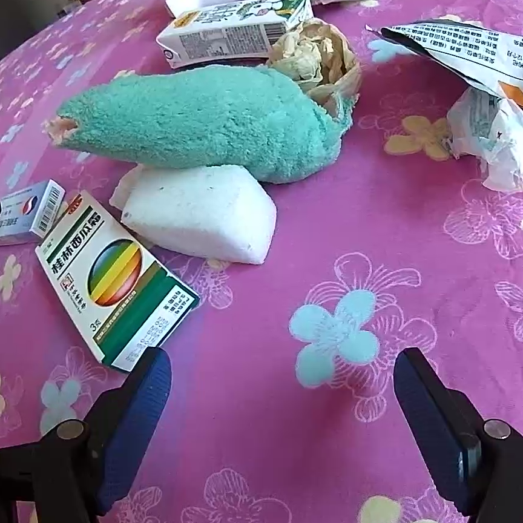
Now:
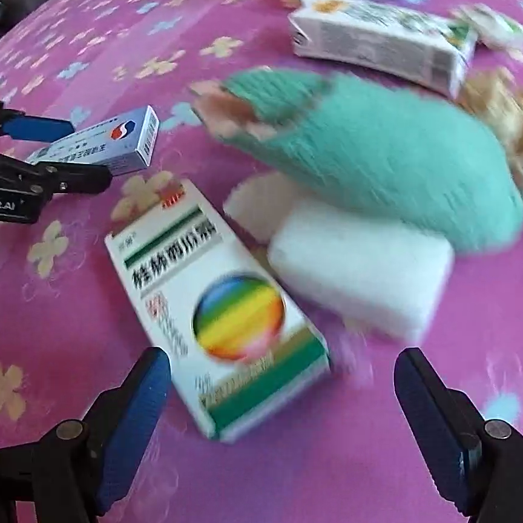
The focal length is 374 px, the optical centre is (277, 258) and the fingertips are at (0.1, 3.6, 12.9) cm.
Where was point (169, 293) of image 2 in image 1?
[73, 271]
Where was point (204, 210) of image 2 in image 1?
[93, 206]
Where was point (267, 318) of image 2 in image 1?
[131, 265]
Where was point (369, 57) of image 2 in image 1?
[222, 51]
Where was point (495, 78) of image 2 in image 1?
[296, 29]
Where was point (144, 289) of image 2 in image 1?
[59, 274]
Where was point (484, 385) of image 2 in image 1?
[335, 289]
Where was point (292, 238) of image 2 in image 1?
[133, 202]
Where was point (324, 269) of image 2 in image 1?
[153, 217]
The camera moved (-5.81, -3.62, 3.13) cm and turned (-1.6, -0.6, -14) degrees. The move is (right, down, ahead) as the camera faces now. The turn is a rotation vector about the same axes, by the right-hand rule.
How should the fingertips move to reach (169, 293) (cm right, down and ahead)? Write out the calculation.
In image 1: (73, 271)
Lens distortion: too large to triangulate
Depth ≈ 13.9 cm
Right of the camera = (x - centre x) × depth / focal length = (169 - 277) × 13.9 / 374 = -4.0 cm
Down from the camera = (y - centre y) × depth / focal length = (293 - 258) × 13.9 / 374 = 1.3 cm
From the fingertips = (right, down, depth) - fingertips = (-4.0, 1.3, 13.9) - (0.1, 3.6, 12.9) = (-4.1, -2.3, 1.0) cm
Would closing now pinch that exact spot? no
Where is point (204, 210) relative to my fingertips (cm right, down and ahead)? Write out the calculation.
In image 1: (93, 206)
Lens distortion: too large to triangulate
Depth ≈ 15.6 cm
Right of the camera = (x - centre x) × depth / focal length = (204 - 277) × 15.6 / 374 = -3.0 cm
Down from the camera = (y - centre y) × depth / focal length = (210 - 258) × 15.6 / 374 = -2.0 cm
From the fingertips = (right, down, depth) - fingertips = (-3.0, -2.0, 15.6) - (0.1, 3.6, 12.9) = (-3.1, -5.6, 2.7) cm
Would closing now pinch that exact spot? no
